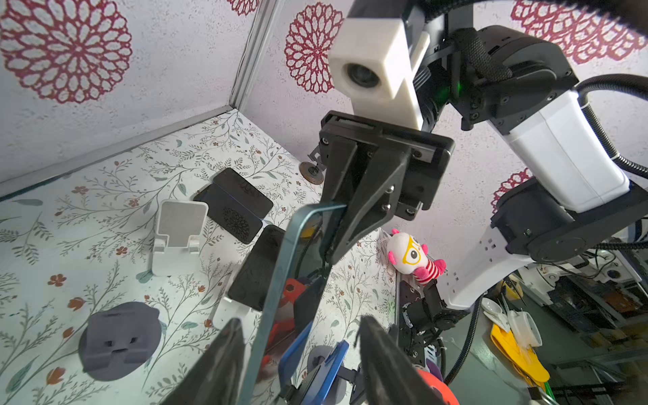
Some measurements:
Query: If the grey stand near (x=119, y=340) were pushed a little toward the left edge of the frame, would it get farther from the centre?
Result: yes
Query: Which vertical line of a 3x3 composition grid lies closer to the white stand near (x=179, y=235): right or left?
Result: left
